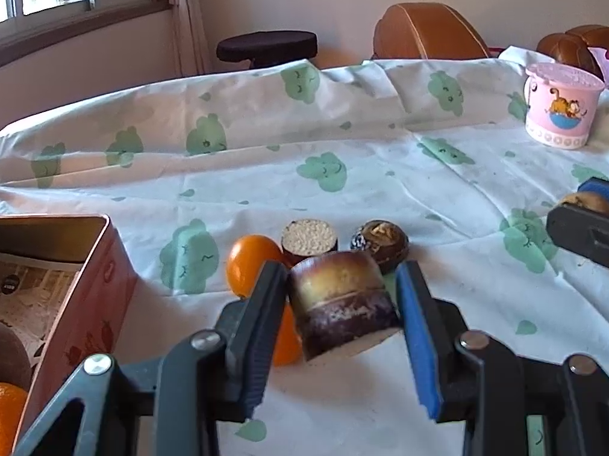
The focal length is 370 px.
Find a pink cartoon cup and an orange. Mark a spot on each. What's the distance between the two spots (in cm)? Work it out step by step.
Pink cartoon cup: pixel (559, 93), depth ≈ 35.1 cm
Orange: pixel (248, 254), depth ≈ 19.9 cm
Offset across the image ≈ 32.7 cm
Depth offset = 35.1 - 19.9 = 15.2 cm
Total distance = sqrt(offset across the image^2 + depth offset^2) = sqrt(32.7^2 + 15.2^2) = 36.1 cm
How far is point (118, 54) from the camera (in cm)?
152.9
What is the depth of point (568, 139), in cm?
37.3
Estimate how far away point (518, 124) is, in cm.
43.6
